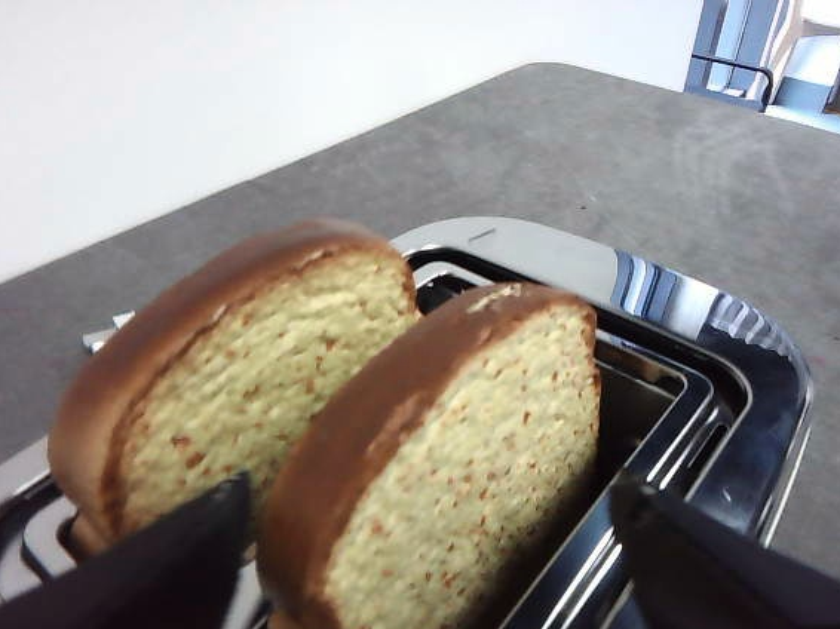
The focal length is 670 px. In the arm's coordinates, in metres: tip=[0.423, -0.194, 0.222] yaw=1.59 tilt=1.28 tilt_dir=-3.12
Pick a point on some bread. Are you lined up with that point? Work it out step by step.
Bread: at (429, 478)
Spot straight below the gripper: (431, 493)
Error right in the image: about 0.000 m
Error up in the image: about 0.004 m
Image right, in the arm's axes = (cos(yaw), sin(yaw)) = (cos(1.59), sin(1.59)) = (-0.019, 1.000)
Image up, in the arm's axes = (-sin(yaw), cos(yaw)) = (-1.000, -0.019)
Move = error right * image right + error up * image up = 0.000 * (-0.019, 1.000) + 0.004 * (-1.000, -0.019) = (-0.004, 0.000) m
Goal = tip + move = (0.423, -0.194) + (-0.004, 0.000) = (0.419, -0.194) m
Length of the move = sqrt((-0.004)^2 + 0.000^2) = 0.004 m
Lined up (within 0.02 m)? 0.004 < 0.02, so yes
